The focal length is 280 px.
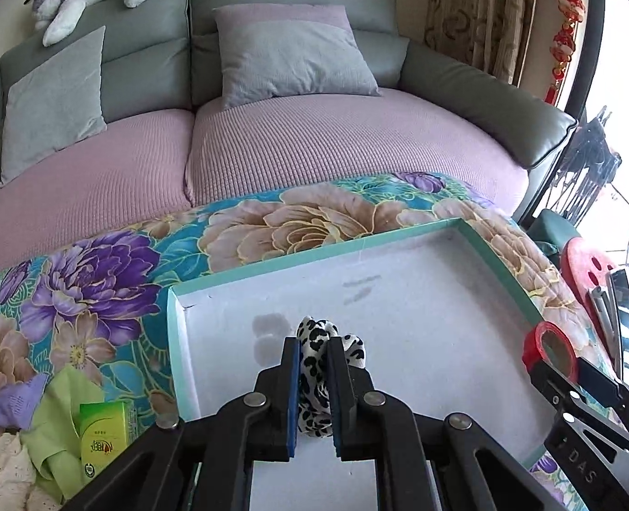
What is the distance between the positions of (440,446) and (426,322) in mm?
169

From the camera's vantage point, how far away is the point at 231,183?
1.238ft

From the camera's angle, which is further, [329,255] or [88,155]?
[88,155]

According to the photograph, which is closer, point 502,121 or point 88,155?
point 88,155

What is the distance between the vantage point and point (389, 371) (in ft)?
0.617

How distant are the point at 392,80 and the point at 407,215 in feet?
2.640

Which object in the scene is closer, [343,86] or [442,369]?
[442,369]

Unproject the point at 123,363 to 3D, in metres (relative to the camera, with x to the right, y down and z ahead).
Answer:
(-0.156, 0.085, 0.177)

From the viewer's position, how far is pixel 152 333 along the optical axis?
0.199 meters

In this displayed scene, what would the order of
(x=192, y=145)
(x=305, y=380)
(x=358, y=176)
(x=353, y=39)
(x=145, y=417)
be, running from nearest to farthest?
1. (x=305, y=380)
2. (x=145, y=417)
3. (x=358, y=176)
4. (x=192, y=145)
5. (x=353, y=39)

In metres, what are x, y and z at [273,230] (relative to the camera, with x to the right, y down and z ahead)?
(-0.041, -0.025, 0.284)

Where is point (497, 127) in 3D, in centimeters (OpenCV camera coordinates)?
(50.2, -36.2, 59.7)

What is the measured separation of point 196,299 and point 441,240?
24.4cm

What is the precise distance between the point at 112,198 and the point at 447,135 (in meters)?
0.642

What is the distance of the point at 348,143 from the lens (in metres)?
0.438

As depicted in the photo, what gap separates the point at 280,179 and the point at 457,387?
1.078 ft

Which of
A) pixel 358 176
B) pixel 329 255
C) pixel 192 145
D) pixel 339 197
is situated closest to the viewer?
pixel 329 255

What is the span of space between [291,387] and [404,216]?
270mm

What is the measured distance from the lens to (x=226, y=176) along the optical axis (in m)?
0.385

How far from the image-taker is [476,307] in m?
0.227

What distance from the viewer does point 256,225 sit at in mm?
289

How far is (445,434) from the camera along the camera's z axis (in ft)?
0.194

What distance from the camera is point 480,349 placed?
7.82 inches
